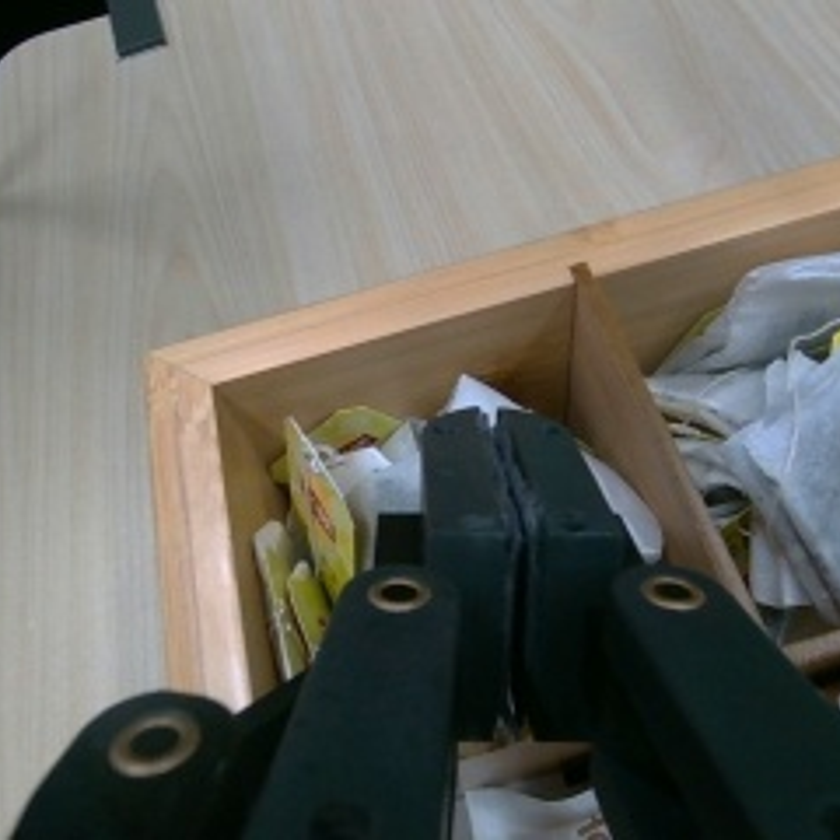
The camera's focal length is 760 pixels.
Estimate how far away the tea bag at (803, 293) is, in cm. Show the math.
True span ≈ 1.3 cm
Endpoints: (788, 259), (818, 326)
Span in the image = √((818 − 788)² + (326 − 259)²) = 73 px
Distance from the camera = focal length × true span / span in the image = 760 × 1.3 / 73 = 13.5 cm
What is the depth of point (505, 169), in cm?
25.4
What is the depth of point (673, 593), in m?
0.072
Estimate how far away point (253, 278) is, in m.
0.244
